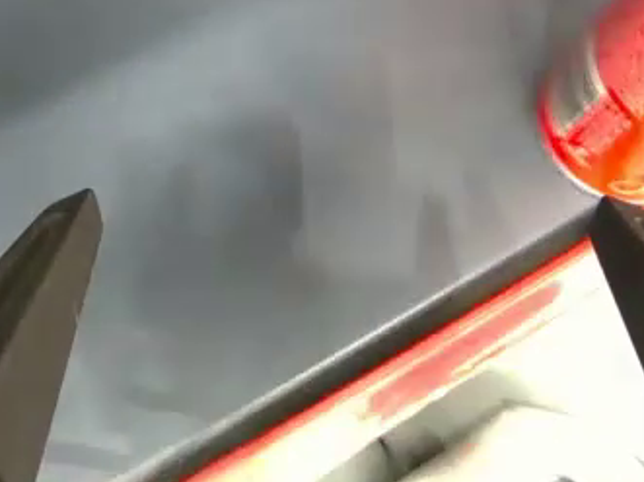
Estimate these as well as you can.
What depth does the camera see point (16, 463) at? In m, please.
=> 0.088m from the camera.
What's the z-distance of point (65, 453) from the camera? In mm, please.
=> About 209mm.
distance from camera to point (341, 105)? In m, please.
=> Around 0.252m.
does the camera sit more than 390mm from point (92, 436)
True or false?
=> False
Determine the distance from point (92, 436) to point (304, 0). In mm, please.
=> Roughly 188mm in a straight line.
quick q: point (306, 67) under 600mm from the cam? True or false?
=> True
